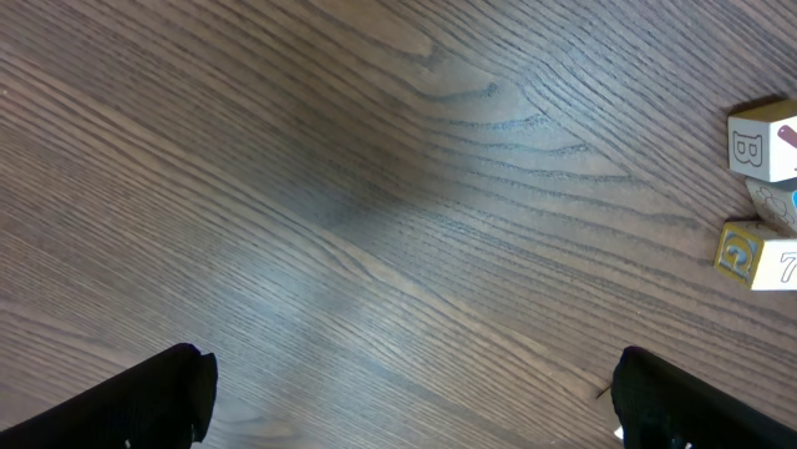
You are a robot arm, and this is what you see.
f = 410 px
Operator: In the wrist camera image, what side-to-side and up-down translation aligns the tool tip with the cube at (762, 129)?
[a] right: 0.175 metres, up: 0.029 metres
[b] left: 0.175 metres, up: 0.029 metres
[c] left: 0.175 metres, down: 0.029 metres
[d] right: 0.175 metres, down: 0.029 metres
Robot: a
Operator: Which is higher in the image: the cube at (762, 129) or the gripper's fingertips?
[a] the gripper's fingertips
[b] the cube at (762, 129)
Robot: b
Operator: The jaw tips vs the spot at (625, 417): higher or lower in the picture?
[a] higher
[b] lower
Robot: a
